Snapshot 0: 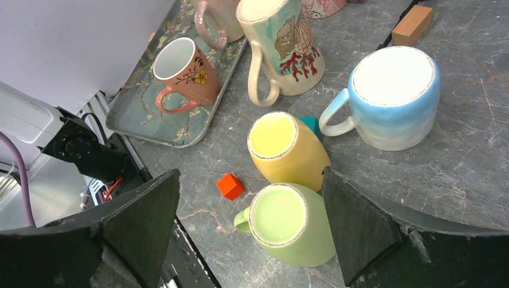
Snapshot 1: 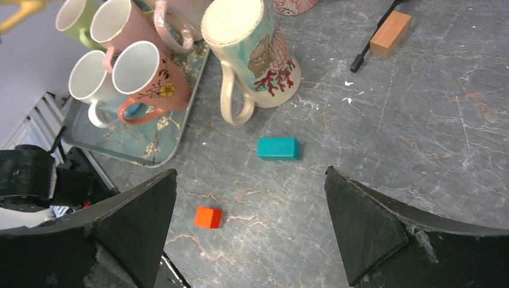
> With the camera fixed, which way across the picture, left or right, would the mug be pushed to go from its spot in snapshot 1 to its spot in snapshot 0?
Right
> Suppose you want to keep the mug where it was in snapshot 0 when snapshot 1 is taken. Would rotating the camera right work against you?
Yes
